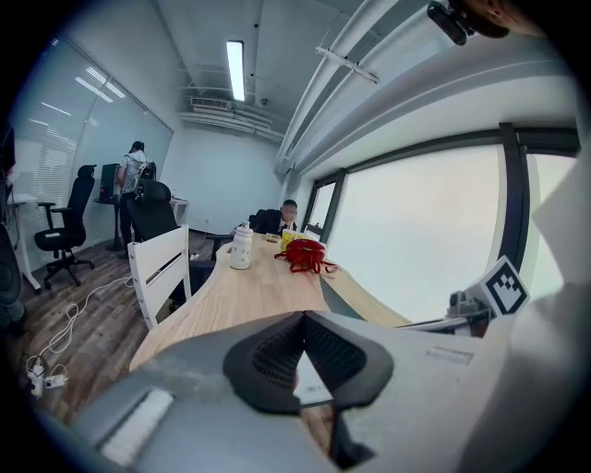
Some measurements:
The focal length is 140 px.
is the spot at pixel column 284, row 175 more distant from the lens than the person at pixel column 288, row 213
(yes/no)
Yes.
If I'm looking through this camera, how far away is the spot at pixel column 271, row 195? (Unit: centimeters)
327.2 cm.
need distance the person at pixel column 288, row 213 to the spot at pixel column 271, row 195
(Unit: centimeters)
200.2 cm.
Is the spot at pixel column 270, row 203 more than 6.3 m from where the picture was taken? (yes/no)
No.
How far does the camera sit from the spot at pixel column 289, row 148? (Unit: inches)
83.6 in.
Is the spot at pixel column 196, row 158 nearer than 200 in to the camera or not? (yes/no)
Yes.
